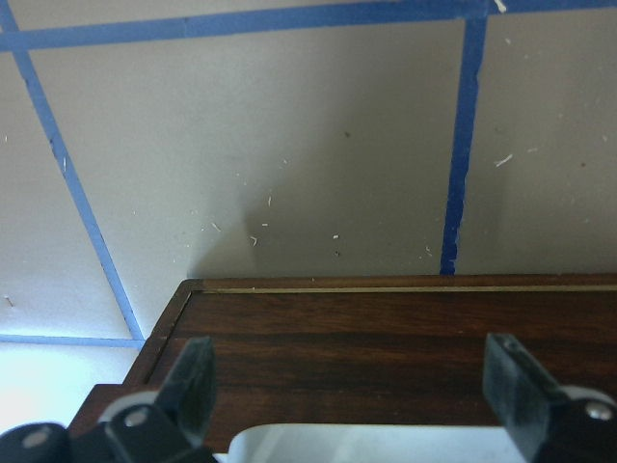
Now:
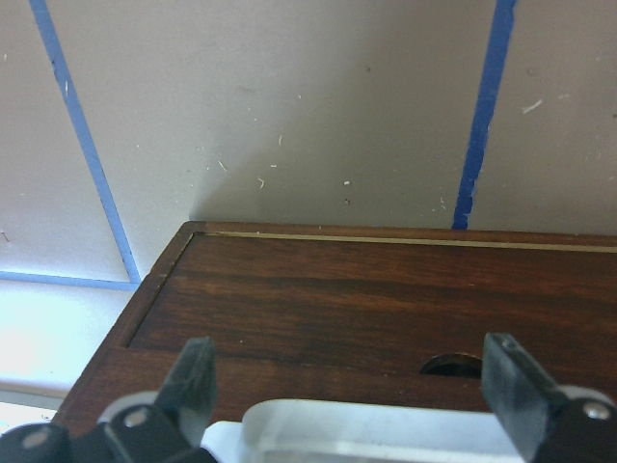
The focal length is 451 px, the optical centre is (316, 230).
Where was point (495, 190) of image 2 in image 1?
[477, 237]
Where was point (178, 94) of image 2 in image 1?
[171, 164]
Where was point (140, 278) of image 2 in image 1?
[142, 335]
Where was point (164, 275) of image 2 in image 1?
[164, 337]
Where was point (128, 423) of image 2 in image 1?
on the gripper
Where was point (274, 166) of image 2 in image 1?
[265, 225]
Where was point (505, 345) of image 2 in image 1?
on the gripper
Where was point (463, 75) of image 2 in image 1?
[436, 136]
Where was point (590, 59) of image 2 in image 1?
[553, 116]
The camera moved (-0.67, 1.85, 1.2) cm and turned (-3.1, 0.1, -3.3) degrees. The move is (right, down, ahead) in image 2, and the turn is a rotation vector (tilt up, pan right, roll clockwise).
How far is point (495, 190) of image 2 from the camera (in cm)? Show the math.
Same point in image 1: (477, 237)
Lens distortion: small
Corrected for the turn = (477, 237) rotated by (3.1, -0.1, 3.3) degrees = (476, 222)
Parallax in y = 222 - 190 = 32 px
Pixels from centre = 222 - 230 = -8 px
Depth = (focal length * move down - pixels from centre * move ahead) / parallax = (451 * 1.85 - (-8) * 1.2) / 32 = (834.35 - (-9.6)) / 32 = 843.95 / 32 = 26.4 cm
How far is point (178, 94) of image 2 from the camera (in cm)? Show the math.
Same point in image 1: (171, 164)
Lens distortion: small
Corrected for the turn = (171, 164) rotated by (3.1, -0.1, 3.3) degrees = (173, 130)
Parallax in y = 130 - 94 = 36 px
Pixels from centre = 130 - 230 = -100 px
Depth = (focal length * move down - pixels from centre * move ahead) / parallax = (451 * 1.85 - (-100) * 1.2) / 36 = (834.35 - (-120)) / 36 = 954.35 / 36 = 26.5 cm
